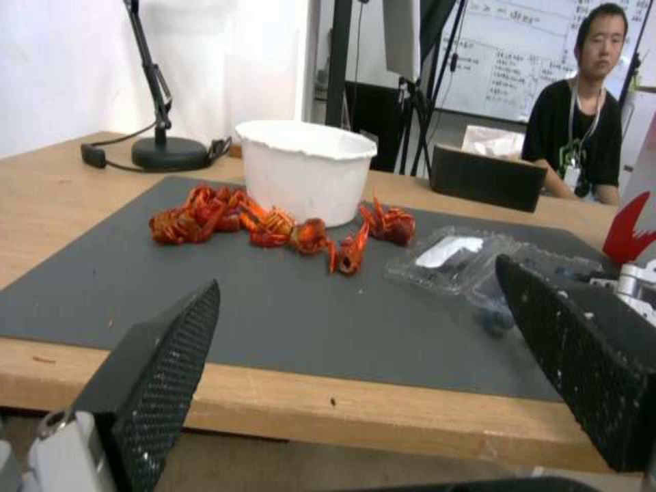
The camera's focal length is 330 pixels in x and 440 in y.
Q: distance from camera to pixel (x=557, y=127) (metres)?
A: approx. 1.798 m
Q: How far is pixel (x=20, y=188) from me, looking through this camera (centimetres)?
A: approx. 49.6 cm
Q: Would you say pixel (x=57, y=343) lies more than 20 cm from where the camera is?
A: yes
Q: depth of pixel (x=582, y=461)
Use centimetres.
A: approx. 23.8 cm
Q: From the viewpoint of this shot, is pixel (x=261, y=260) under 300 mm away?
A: no
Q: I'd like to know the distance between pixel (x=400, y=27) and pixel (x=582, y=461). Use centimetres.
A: approx. 133.1 cm
